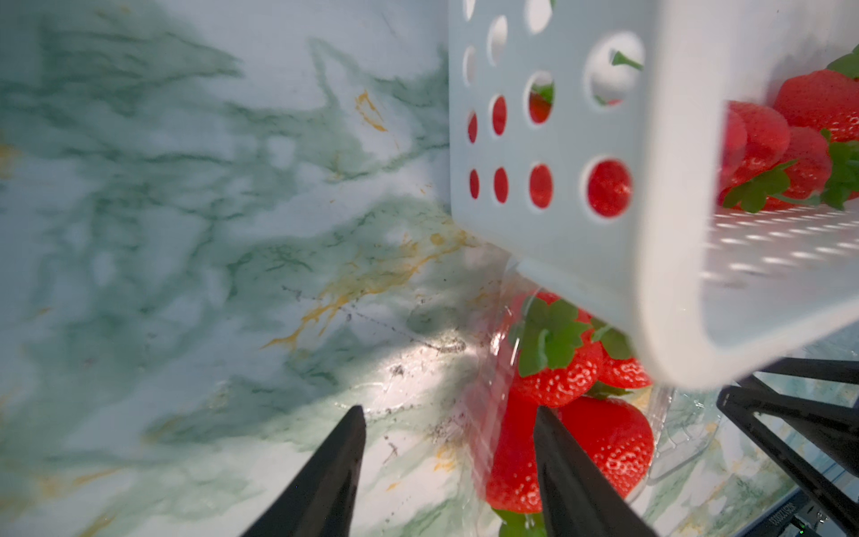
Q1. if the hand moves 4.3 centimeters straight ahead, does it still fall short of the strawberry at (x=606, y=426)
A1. nope

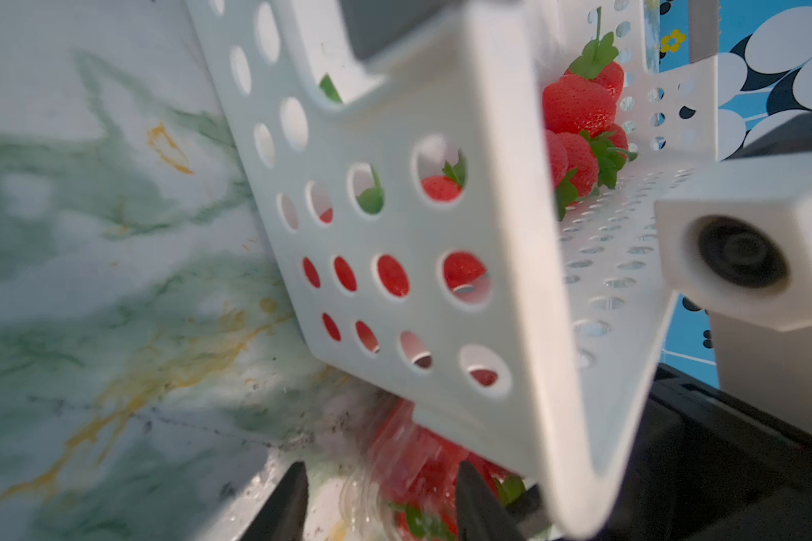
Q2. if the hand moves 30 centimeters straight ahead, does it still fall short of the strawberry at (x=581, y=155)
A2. nope

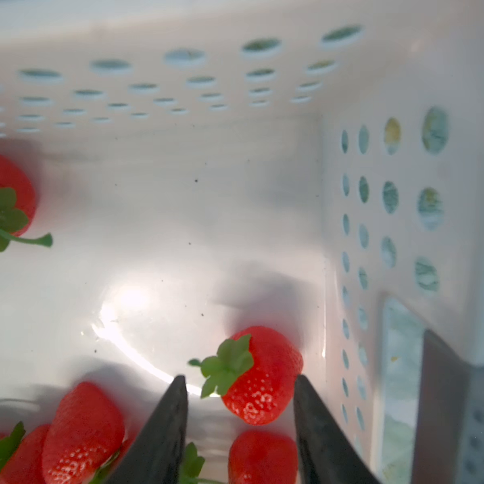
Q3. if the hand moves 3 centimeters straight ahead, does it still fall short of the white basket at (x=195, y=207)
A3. yep

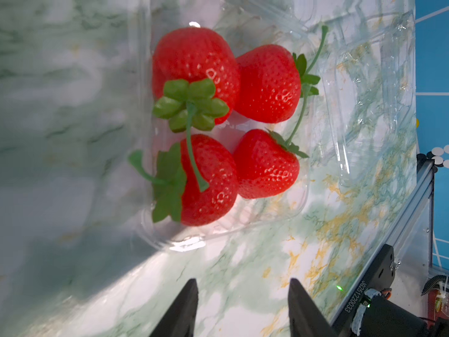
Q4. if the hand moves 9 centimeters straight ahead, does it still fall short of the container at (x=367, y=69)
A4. yep

